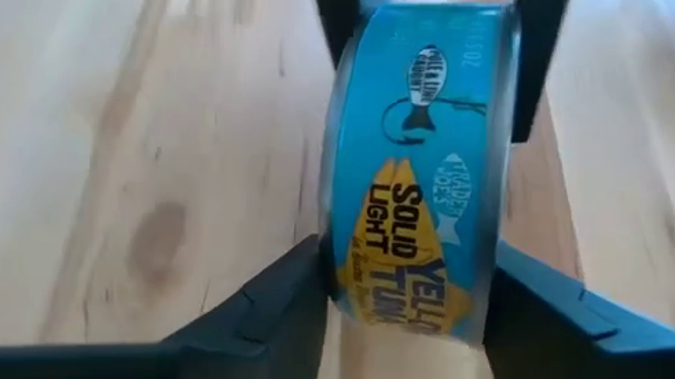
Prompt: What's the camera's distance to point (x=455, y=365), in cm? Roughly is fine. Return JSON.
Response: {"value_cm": 15}

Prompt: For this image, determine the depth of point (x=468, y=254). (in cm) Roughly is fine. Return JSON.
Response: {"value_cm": 8}

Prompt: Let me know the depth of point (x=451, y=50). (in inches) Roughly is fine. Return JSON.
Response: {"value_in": 3}

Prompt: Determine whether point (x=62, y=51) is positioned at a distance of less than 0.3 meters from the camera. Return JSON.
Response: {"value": true}

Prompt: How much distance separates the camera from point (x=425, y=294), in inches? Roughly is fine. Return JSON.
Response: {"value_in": 3}

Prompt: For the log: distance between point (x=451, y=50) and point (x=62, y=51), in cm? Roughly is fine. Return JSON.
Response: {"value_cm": 18}

